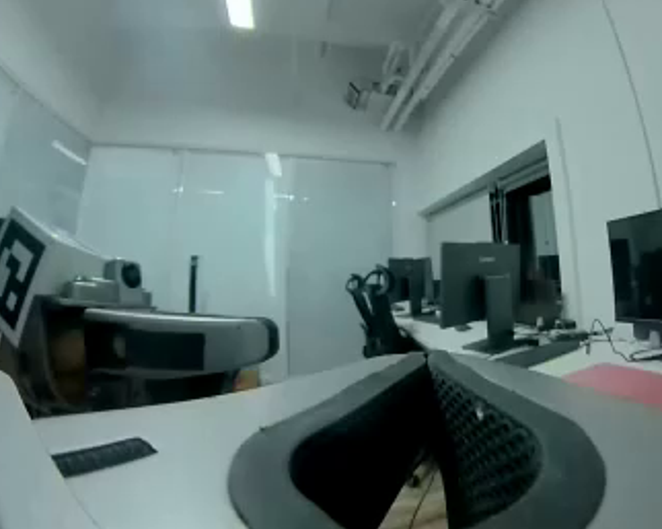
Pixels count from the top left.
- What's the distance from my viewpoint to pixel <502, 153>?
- 1.76 metres
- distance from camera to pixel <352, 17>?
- 2.59 metres
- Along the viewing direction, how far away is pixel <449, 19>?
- 1.61 metres
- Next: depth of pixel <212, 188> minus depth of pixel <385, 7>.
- 1.03 metres
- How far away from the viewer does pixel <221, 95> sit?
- 3.38 metres
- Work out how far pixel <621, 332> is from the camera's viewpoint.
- 0.90 metres
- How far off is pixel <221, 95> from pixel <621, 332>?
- 4.15 metres
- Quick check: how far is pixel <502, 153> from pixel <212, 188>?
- 2.94 metres
